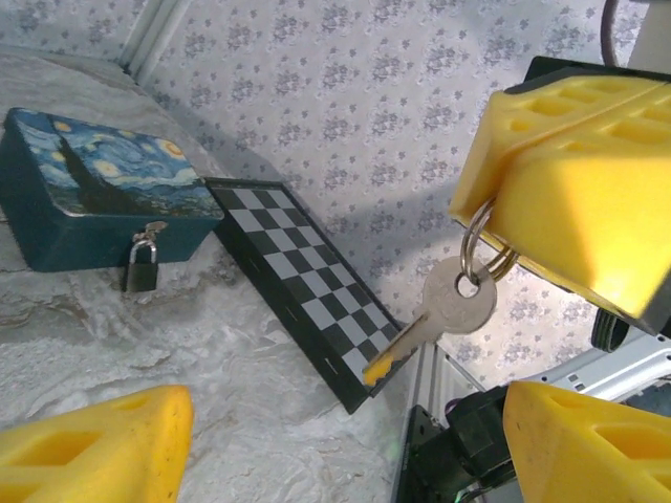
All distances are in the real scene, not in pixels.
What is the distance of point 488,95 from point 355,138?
209 millimetres

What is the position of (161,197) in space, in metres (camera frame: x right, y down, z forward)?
(-0.167, -0.053, 0.400)

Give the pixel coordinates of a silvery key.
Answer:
(456, 299)

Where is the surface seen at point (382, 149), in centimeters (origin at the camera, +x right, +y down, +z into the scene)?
(8.0, -16.6, 66.8)

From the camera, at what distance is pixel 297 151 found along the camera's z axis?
0.716 metres

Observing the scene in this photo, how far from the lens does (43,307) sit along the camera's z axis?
33.0 cm

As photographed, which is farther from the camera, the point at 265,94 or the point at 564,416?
the point at 265,94

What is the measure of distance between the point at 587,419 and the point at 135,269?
393 mm

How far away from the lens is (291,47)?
2.185 feet

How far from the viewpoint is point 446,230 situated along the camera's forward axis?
2.206ft

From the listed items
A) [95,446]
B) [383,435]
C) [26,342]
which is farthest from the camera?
[383,435]

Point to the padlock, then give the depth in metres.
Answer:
[143, 267], 0.393 metres

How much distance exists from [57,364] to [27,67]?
42.7 centimetres

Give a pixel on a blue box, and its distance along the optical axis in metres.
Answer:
(73,200), 0.324 metres

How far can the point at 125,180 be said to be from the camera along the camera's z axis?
380mm

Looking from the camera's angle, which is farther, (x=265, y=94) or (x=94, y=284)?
(x=265, y=94)

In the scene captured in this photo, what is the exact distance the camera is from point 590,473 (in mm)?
63

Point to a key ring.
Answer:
(477,236)

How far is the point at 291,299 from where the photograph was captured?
0.505 meters

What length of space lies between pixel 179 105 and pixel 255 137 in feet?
0.533

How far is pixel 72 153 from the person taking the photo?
1.173ft
